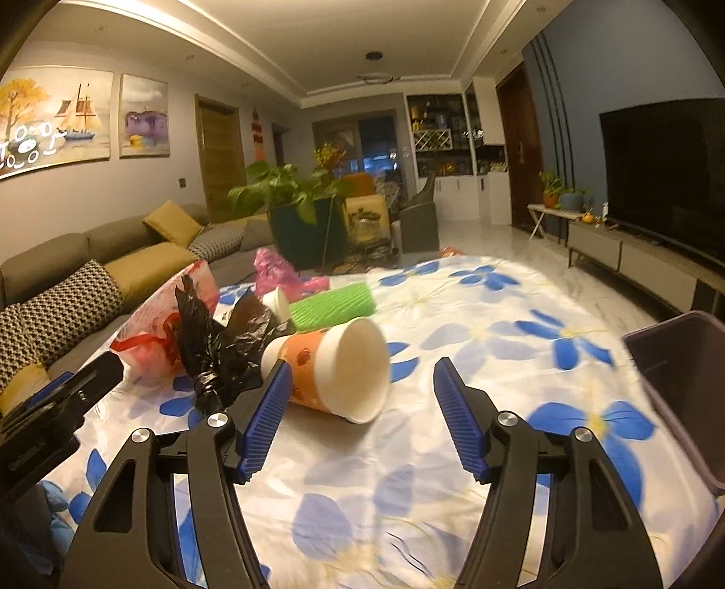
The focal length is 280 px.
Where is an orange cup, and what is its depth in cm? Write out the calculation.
Location: (344, 376)
Opposite edges: (317, 330), (338, 416)
Size in the image = sqrt((338 - 317)^2 + (416 - 330)^2) = 89 px
Real size ≈ 5.8 cm
Distance = focal length * real size / size in the image = 280 * 5.8 / 89 = 18.2 cm
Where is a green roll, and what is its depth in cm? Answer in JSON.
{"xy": [333, 304], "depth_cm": 35.0}
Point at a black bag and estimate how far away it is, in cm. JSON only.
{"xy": [217, 345], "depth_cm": 20.4}
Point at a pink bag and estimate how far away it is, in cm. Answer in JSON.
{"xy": [272, 271], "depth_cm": 38.7}
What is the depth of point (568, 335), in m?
0.21
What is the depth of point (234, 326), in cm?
21.1
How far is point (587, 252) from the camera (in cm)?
155.2
